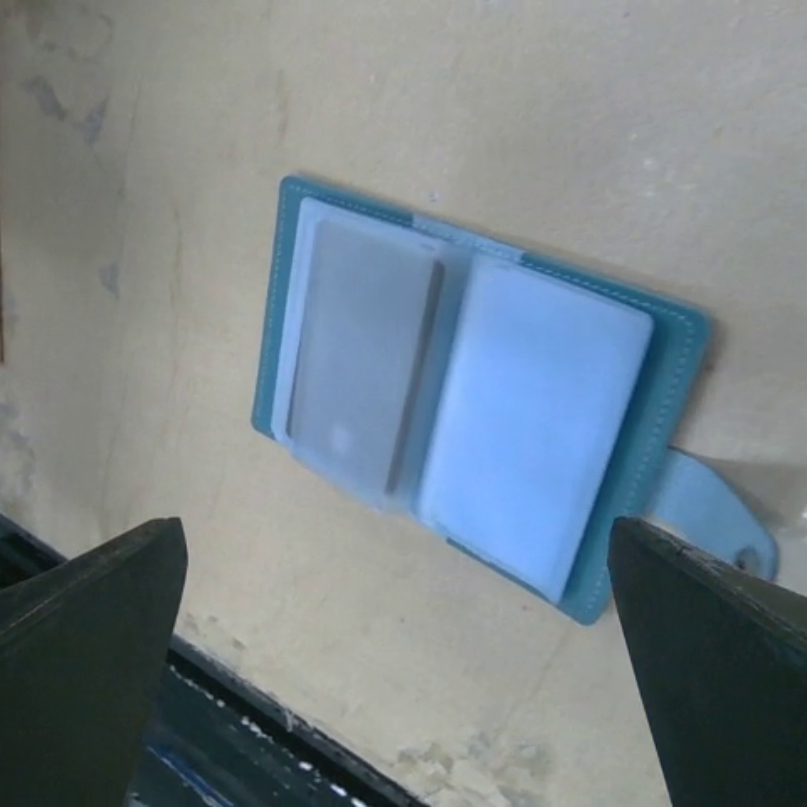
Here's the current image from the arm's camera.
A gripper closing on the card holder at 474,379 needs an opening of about 9.8 cm.
